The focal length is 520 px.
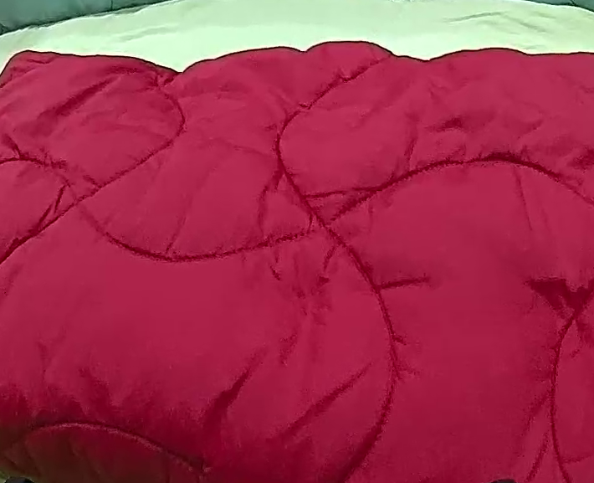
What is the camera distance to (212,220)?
21.8 cm

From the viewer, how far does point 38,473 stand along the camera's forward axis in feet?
0.642

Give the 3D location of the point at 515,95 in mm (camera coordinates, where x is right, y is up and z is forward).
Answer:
(112, 78, 243)

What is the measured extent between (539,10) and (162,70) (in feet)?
1.388

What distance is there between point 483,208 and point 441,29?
386 mm

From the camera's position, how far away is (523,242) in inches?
7.49

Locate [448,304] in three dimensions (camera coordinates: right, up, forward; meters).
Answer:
(0.055, -0.021, 0.178)

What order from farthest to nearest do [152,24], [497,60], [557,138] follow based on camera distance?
1. [152,24]
2. [497,60]
3. [557,138]

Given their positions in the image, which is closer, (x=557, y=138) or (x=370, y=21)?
(x=557, y=138)

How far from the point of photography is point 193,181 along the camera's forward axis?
9.39 inches

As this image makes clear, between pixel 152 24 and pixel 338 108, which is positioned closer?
pixel 338 108

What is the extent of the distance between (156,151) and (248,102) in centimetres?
6.1

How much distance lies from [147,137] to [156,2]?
452 millimetres

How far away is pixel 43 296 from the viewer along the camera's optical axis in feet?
0.669

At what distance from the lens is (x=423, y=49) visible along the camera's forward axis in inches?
19.33

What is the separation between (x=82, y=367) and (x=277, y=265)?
0.085 meters

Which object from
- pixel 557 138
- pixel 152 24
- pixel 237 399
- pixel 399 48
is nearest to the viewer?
pixel 237 399

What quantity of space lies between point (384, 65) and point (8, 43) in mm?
633

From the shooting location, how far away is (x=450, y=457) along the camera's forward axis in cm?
14.7

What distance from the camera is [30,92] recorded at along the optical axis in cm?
32.0

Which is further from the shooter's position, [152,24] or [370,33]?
[152,24]

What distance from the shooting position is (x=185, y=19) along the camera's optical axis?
58.2 centimetres

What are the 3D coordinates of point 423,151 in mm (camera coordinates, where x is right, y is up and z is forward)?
(57, 42, 228)
